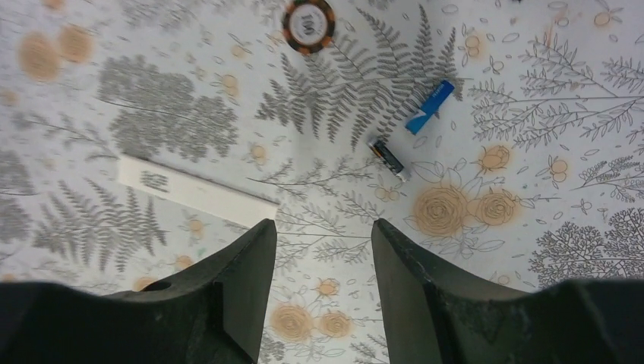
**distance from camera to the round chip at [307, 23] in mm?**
237

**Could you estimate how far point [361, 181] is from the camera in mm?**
263

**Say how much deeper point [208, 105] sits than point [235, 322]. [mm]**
184

